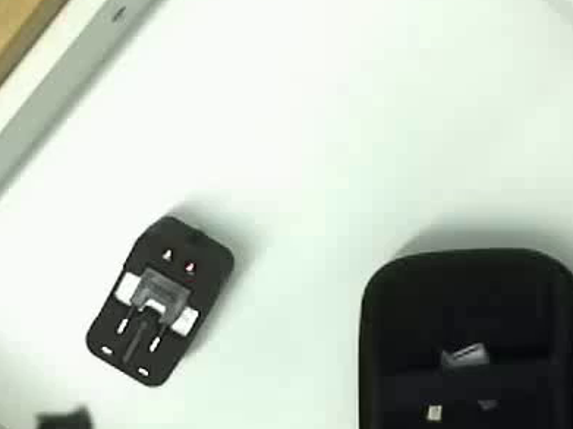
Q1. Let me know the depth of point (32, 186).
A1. Roughly 22.5 inches.

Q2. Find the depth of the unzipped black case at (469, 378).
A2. Roughly 21.4 inches.

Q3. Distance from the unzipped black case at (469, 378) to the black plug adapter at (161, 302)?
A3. Roughly 6.2 inches.

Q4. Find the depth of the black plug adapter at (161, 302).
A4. Roughly 21.2 inches.

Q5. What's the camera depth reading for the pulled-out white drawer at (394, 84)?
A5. Roughly 21.3 inches.

